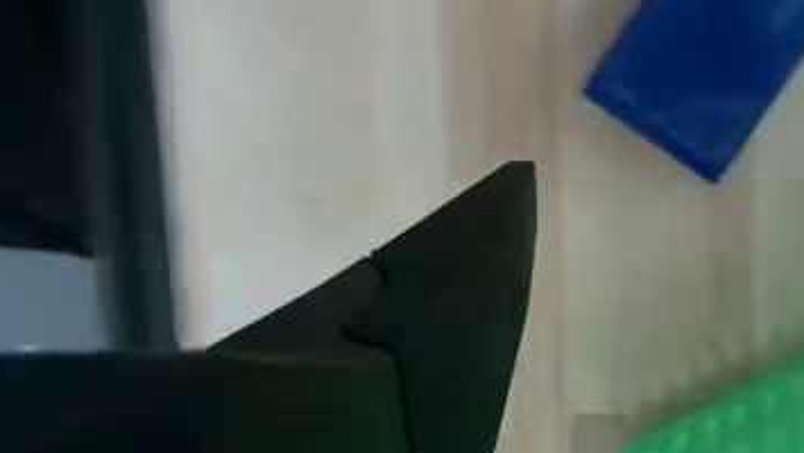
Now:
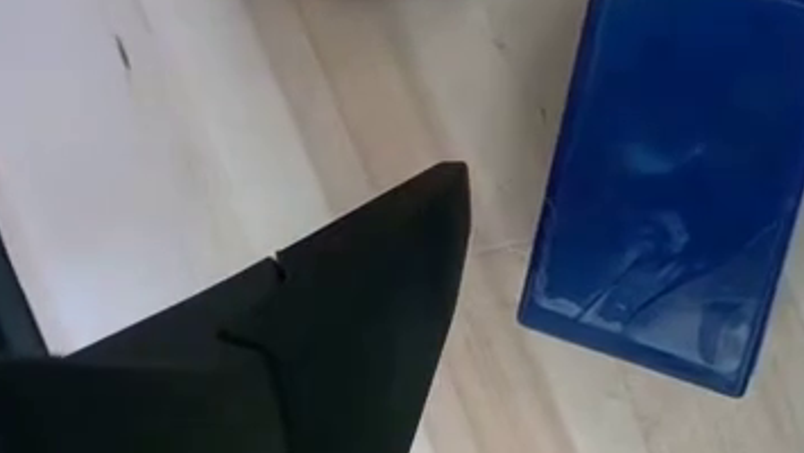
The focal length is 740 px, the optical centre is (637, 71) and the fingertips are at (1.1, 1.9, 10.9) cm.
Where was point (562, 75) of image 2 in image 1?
out of view
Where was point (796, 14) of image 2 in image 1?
out of view
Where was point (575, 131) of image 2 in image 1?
out of view
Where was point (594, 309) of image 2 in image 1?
[641, 103]
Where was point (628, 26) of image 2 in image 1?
out of view
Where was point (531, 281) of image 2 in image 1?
[599, 73]
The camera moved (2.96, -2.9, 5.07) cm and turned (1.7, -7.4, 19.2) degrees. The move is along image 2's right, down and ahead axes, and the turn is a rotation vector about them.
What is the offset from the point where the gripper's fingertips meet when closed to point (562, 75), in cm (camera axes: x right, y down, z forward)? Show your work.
Same point in image 1: out of view, so can't triangulate
Estimated depth ~ 12.6 cm
Right of the camera = (x - centre x) * depth / focal length = (562 - 637) * 12.6 / 740 = -1.3 cm
Down from the camera = (y - centre y) * depth / focal length = (75 - 71) * 12.6 / 740 = 0.1 cm
Offset = (right, down, depth) - fingertips = (-1.3, 0.1, 12.6) - (1.1, 1.9, 10.9) = (-2.4, -1.8, 1.7) cm
Between the fingers? no
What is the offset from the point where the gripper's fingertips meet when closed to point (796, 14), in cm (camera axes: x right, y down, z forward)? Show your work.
Same point in image 1: out of view, so can't triangulate
Estimated depth ~ 9.4 cm
Right of the camera = (x - centre x) * depth / focal length = (796 - 637) * 9.4 / 740 = 2.0 cm
Down from the camera = (y - centre y) * depth / focal length = (14 - 71) * 9.4 / 740 = -0.7 cm
Offset = (right, down, depth) - fingertips = (2.0, -0.7, 9.4) - (1.1, 1.9, 10.9) = (0.9, -2.6, -1.5) cm
Between the fingers? no
